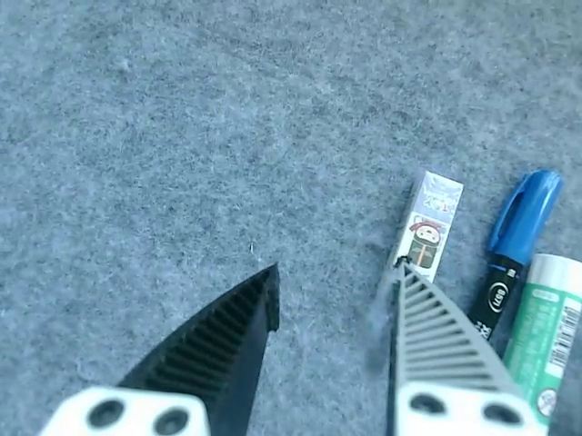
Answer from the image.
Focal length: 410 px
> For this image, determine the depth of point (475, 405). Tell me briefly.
It's about 81 mm away.
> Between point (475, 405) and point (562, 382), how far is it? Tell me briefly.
Best guess: 119 mm.
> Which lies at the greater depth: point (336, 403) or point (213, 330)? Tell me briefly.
It's point (336, 403).
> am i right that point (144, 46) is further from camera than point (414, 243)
Yes
